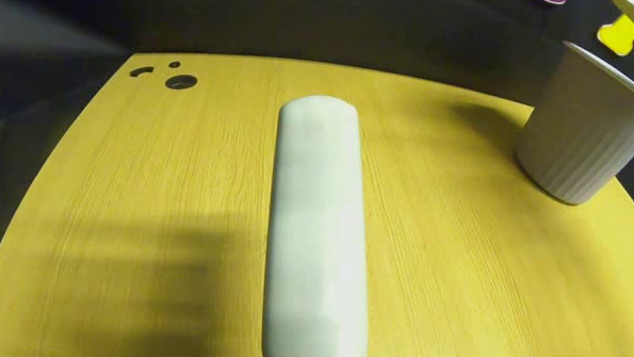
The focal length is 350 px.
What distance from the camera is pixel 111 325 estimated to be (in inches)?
8.76

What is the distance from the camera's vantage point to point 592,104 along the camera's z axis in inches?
14.01

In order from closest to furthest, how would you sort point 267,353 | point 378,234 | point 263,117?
point 267,353
point 378,234
point 263,117

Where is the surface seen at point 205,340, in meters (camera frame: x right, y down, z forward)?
(-0.090, 0.145, 0.233)

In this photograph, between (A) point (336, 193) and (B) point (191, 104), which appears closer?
(A) point (336, 193)

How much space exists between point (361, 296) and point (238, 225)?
0.793ft

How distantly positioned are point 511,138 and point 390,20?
0.34 m

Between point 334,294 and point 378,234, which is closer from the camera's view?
point 334,294

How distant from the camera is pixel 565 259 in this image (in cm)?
36.5

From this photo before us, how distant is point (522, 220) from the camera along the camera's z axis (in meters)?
0.41

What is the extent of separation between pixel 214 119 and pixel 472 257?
1.277 ft

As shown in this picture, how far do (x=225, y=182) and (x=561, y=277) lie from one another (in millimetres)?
441

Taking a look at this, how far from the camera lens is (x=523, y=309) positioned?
299 millimetres

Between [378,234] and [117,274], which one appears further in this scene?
[378,234]

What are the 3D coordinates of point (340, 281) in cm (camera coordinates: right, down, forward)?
(0.8, 3.8, 10.5)

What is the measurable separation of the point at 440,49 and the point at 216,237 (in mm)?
581

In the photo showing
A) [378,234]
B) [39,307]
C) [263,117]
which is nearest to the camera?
[39,307]

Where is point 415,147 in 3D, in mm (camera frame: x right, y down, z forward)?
(144, -53, 486)

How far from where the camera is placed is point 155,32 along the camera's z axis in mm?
546

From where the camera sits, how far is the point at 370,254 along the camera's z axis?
1.083ft

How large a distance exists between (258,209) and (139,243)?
12.9cm

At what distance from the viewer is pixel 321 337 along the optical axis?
3.71 inches

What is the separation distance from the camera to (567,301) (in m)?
0.31
